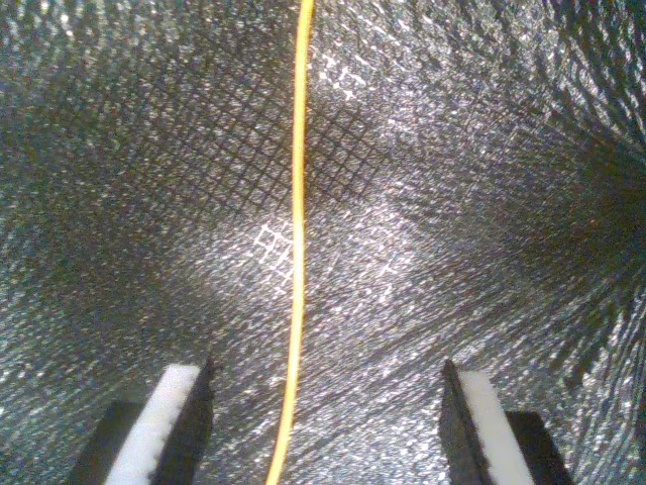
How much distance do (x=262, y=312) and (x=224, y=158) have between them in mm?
92

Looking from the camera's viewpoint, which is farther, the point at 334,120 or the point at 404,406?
the point at 404,406

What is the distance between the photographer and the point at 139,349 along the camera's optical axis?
360 millimetres

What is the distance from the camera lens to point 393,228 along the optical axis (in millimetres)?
352

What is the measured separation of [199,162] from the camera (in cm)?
33.7

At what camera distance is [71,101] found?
1.070 ft

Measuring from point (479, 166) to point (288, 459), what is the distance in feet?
0.684

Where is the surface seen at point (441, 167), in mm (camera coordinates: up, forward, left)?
(41, 346, -62)

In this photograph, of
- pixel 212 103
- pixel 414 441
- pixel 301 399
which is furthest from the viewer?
pixel 301 399

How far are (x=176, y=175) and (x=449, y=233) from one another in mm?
157

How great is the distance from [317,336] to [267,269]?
0.050m

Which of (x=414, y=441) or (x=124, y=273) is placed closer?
(x=414, y=441)

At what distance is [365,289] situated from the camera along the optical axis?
0.359 metres

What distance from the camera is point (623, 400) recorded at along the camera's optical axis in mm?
376

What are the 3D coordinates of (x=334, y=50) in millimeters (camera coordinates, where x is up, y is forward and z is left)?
(101, 327, -2)

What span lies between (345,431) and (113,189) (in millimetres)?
196

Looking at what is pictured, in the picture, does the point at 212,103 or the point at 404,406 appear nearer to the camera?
the point at 212,103

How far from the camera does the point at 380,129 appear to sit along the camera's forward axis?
0.339m

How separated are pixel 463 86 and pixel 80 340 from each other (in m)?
0.260

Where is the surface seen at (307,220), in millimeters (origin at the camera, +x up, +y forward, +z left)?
(11, 348, 13)

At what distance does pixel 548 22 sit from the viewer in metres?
0.330

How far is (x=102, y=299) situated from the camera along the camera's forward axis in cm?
35.3

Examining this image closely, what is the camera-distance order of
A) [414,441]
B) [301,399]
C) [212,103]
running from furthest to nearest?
[301,399]
[212,103]
[414,441]
